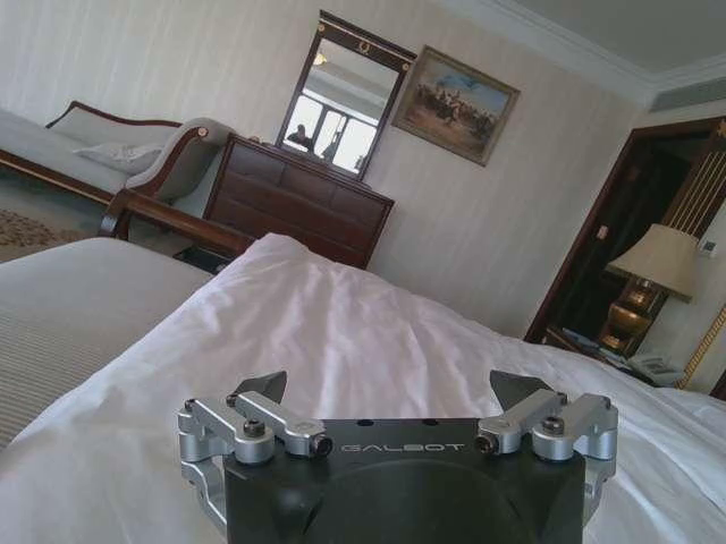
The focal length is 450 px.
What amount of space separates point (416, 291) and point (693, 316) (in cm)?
186.7

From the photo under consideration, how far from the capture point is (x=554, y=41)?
3.262 metres

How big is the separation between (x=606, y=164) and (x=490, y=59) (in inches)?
48.63

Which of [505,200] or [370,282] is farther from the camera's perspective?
[505,200]

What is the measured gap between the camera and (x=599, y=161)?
349.3 centimetres

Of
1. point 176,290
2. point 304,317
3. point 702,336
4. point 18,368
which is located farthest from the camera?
point 702,336

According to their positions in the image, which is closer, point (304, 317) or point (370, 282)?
point (304, 317)

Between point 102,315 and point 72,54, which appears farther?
point 72,54

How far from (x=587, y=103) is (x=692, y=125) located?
77.0 centimetres

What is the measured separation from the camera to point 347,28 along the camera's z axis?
3075 mm

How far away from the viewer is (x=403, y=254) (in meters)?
3.583

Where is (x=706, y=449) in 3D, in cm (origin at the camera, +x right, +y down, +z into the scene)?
(77.9, 39.0, 100.9)

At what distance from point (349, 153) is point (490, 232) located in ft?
4.189

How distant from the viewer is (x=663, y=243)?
7.518ft

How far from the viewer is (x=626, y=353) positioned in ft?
8.064

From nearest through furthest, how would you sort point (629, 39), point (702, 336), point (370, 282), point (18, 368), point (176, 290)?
point (18, 368) → point (176, 290) → point (370, 282) → point (702, 336) → point (629, 39)

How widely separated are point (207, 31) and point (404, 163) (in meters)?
1.667

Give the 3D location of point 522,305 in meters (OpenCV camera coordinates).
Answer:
(1.326, 0.230, 3.737)

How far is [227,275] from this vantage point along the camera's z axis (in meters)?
0.968

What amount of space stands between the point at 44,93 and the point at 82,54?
0.380m

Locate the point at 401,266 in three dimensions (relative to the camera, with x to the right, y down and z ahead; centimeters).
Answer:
(29.9, -8.9, 360.6)

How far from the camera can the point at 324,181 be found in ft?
9.604

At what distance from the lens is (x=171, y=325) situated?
64.6 centimetres
